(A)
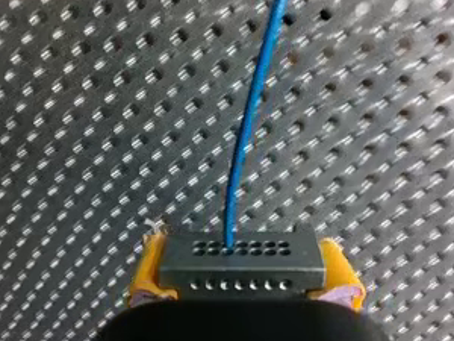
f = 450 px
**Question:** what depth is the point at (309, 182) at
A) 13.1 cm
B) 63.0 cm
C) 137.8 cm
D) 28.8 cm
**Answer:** D)

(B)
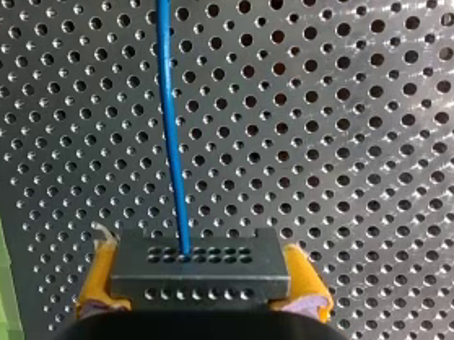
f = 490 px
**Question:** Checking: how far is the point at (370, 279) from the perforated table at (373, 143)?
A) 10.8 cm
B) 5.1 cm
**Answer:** A)

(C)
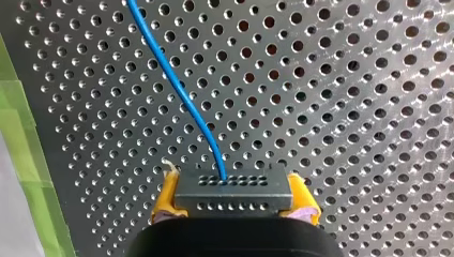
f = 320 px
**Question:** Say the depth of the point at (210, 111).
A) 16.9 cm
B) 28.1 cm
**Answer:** B)

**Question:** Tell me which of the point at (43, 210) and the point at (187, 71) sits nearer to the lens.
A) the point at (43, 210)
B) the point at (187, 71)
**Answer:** B)

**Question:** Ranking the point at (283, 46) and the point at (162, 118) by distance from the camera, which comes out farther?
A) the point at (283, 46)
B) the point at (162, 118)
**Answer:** B)

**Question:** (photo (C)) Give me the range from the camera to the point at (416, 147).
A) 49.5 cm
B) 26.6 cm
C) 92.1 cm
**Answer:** B)

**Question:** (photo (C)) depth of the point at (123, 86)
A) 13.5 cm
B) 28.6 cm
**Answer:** B)

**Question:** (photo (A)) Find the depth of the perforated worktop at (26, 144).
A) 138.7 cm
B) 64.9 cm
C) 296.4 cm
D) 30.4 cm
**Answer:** D)

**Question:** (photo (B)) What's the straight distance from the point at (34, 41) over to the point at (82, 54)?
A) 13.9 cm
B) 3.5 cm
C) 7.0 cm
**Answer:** B)

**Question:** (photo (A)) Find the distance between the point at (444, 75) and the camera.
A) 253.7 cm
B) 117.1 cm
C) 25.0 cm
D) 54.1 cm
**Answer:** C)

